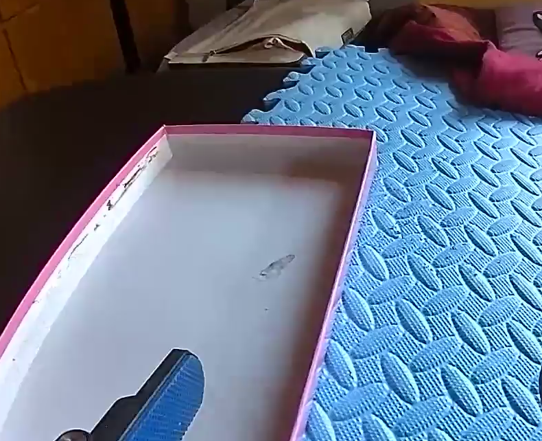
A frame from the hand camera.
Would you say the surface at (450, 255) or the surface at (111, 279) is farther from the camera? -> the surface at (111, 279)
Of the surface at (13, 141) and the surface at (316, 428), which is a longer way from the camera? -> the surface at (13, 141)
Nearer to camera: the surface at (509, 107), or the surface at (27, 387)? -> the surface at (27, 387)
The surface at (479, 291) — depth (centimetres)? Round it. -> approximately 21 cm
